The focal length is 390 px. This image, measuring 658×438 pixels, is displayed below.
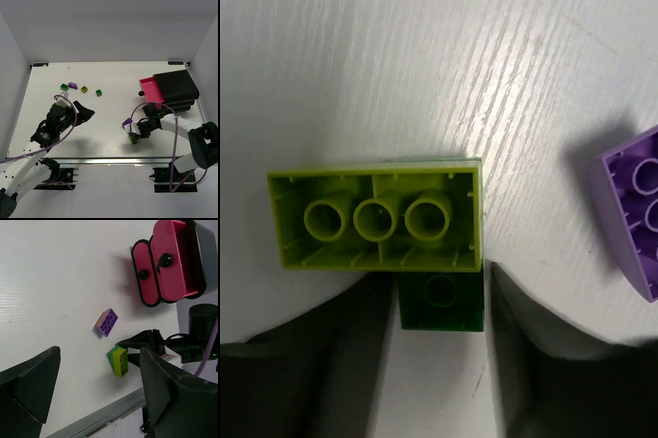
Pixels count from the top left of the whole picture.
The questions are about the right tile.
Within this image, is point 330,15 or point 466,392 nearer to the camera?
point 330,15

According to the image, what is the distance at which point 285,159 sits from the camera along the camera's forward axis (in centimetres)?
13.6

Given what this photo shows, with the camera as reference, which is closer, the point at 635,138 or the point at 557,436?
the point at 557,436

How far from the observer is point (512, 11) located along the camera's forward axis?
0.134 m

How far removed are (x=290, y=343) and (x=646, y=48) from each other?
0.510 ft

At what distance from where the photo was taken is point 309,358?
6.2 centimetres

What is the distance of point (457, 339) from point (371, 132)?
91 millimetres

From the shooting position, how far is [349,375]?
0.275ft

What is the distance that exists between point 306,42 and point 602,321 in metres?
0.163

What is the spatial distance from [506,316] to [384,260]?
4.6 cm

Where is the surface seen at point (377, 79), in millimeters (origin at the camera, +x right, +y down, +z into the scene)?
(-21, -48, 133)

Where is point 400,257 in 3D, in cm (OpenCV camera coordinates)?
(-1.2, 1.2, 12.3)

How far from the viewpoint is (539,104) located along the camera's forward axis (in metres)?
0.143

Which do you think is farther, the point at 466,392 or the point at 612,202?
the point at 466,392

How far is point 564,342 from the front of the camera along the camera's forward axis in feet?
0.241

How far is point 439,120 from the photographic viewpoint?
0.457 feet

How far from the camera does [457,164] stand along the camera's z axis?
116mm
